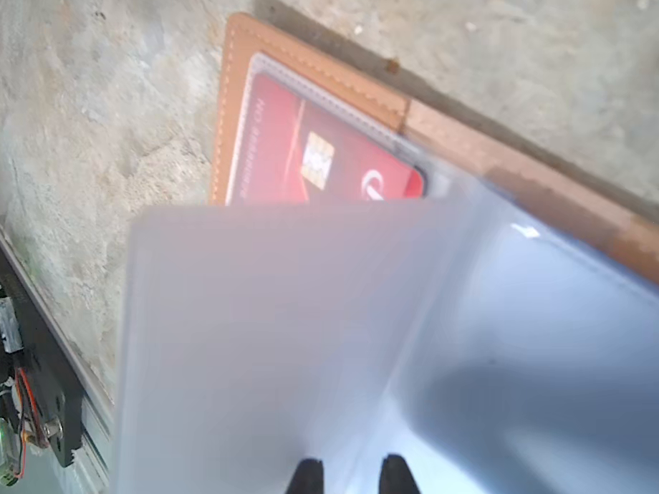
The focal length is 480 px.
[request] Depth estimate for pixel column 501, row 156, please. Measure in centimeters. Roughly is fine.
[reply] 9 cm
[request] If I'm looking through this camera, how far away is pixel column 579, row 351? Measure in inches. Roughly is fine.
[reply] 3 in
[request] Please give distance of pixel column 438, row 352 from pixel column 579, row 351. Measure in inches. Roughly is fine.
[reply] 1 in
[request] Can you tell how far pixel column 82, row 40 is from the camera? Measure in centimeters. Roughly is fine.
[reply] 21 cm
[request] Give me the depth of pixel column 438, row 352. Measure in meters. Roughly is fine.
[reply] 0.10 m
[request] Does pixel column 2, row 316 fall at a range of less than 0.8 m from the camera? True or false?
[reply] true
